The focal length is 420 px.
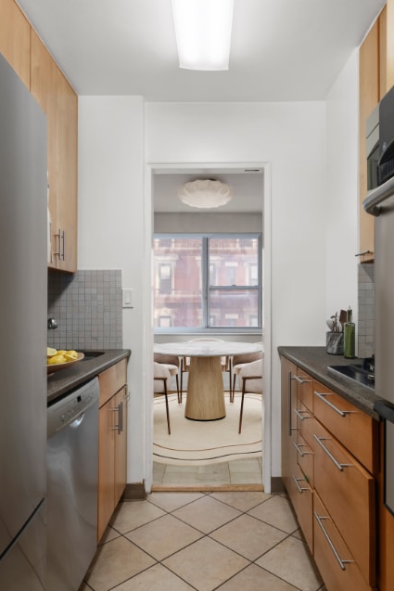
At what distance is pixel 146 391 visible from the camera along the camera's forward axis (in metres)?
2.74

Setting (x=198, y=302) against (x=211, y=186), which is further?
(x=198, y=302)

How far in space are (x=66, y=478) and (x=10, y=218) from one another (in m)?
1.00

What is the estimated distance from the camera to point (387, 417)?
992mm

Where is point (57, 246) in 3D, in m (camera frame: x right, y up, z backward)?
(-0.76, 0.27, -2.33)

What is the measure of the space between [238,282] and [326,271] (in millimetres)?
3552

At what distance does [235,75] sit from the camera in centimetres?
242

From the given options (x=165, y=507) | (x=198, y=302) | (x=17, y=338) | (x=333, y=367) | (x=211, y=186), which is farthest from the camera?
(x=198, y=302)

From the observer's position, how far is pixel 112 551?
2039 millimetres

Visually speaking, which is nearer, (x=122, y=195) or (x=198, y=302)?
(x=122, y=195)

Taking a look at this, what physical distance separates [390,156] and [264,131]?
6.18 ft

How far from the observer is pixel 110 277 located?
2691 millimetres

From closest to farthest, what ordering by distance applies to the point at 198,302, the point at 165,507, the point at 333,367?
the point at 333,367 < the point at 165,507 < the point at 198,302

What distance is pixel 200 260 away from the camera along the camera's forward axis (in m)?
6.25

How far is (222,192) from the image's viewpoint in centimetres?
434

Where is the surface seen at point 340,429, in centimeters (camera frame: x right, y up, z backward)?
(48, -45, -141)

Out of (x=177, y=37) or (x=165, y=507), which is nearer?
(x=177, y=37)

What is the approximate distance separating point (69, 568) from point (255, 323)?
4.90m

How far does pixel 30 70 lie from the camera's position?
77.1 inches

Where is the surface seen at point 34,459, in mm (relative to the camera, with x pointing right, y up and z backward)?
(-369, -373, -968)

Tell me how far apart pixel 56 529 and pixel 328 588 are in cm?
102

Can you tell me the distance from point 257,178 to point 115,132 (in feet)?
8.11

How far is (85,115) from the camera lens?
2708 millimetres
